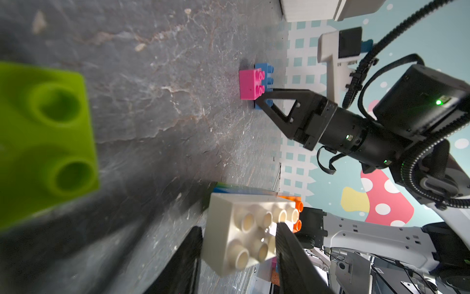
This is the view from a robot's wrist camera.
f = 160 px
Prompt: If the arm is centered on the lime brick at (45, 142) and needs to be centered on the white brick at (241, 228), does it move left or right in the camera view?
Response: right

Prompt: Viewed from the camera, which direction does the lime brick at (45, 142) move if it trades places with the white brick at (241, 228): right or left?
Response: right

